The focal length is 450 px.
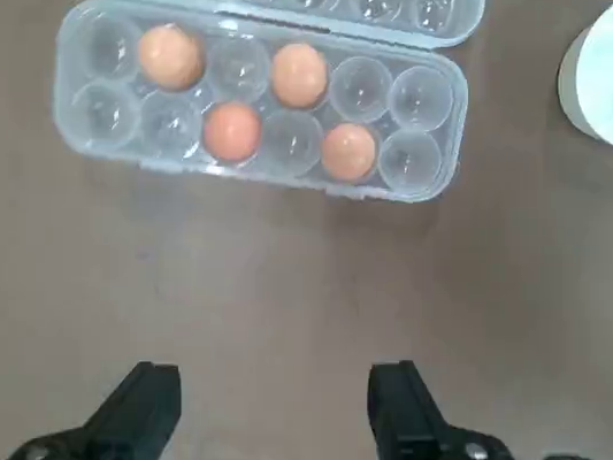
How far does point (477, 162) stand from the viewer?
37.9 cm

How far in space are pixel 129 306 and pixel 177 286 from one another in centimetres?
4.7

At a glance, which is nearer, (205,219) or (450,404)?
(205,219)

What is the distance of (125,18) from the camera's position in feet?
1.067

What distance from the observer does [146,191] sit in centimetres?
37.4

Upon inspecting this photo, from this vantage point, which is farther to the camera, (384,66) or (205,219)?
(205,219)

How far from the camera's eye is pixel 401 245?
1.283 ft

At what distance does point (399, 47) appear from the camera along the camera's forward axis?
0.327m

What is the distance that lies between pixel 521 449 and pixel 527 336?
0.396ft

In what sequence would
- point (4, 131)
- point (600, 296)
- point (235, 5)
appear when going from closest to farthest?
point (235, 5) → point (4, 131) → point (600, 296)

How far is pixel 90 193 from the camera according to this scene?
0.372m

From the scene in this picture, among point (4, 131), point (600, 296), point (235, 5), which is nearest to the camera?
point (235, 5)

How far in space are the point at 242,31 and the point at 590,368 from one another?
17.12 inches

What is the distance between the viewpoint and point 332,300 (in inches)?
15.69

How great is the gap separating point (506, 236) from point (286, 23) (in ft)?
0.844

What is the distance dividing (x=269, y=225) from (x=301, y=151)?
73 millimetres

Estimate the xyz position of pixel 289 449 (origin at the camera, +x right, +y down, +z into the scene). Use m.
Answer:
(-0.017, 0.212, 0.427)

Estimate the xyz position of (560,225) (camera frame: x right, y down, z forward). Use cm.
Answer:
(22.6, -0.4, 39.3)

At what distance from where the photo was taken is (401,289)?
39.9 centimetres

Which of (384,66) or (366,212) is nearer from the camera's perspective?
(384,66)

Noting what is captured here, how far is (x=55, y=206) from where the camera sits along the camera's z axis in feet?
1.224

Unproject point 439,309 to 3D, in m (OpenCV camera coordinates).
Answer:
(0.121, 0.073, 0.404)

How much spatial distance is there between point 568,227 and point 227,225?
30.1 centimetres
